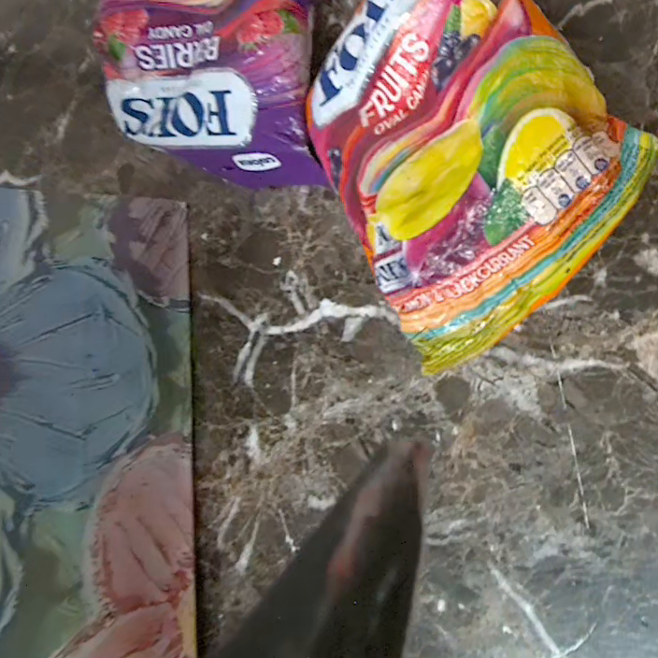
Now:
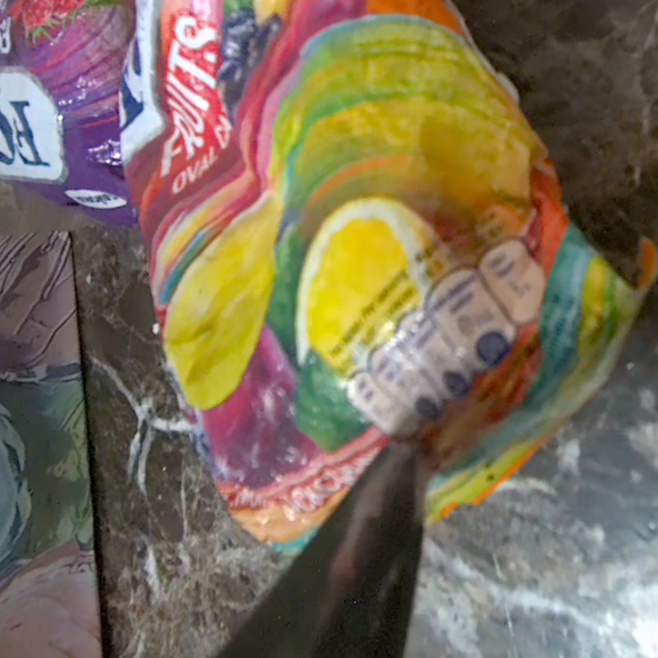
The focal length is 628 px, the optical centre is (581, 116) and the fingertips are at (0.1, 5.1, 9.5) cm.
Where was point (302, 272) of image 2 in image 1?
[505, 143]
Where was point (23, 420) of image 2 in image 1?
[156, 333]
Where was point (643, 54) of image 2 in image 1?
[646, 68]
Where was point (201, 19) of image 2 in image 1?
[420, 36]
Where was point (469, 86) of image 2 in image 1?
[577, 69]
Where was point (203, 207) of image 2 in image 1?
[403, 139]
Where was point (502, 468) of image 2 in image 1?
[574, 263]
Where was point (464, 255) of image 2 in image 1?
[585, 132]
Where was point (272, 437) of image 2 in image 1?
[460, 242]
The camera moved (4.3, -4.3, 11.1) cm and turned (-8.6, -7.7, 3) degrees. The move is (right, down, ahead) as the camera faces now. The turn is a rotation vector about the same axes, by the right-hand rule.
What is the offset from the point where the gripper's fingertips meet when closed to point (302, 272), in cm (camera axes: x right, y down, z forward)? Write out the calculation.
In image 1: (505, 143)
Lens distortion: small
Without the rotation = (505, 143) rotated by (8.6, 7.7, -3) degrees = (589, 50)
Shift in x = 589 - 302 = 287 px
Pixels from centre = 589 - 581 = 8 px
Depth = (focal length * move right - pixels from centre * move ahead) / shift = (628 * 4.3 - 8 * 11.1) / 287 = (2700.4 - 88.8) / 287 = 2611.6 / 287 = 9.1 cm
Right of the camera: about -4.0 cm
Down from the camera: about 2.1 cm
Offset = (right, down, depth) - fingertips = (-4.0, 2.1, 9.1) - (0.1, 5.1, 9.5) = (-4.1, -3.0, -0.4) cm
Between the fingers? no
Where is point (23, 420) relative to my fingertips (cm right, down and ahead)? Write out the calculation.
In image 1: (156, 333)
Lens distortion: small
Without the rotation = (156, 333) rotated by (8.6, 7.7, -3) degrees = (291, 237)
Shift in x = 291 - 23 = 268 px
Pixels from centre = 291 - 581 = -290 px
Depth = (focal length * move right - pixels from centre * move ahead) / shift = (628 * 4.3 - (-290) * 11.1) / 268 = (2700.4 - (-3219)) / 268 = 5919.4 / 268 = 22.1 cm
Right of the camera: about -19.7 cm
Down from the camera: about 10.0 cm
Offset = (right, down, depth) - fingertips = (-19.7, 10.0, 22.1) - (0.1, 5.1, 9.5) = (-19.8, 4.9, 12.6) cm
Between the fingers? no
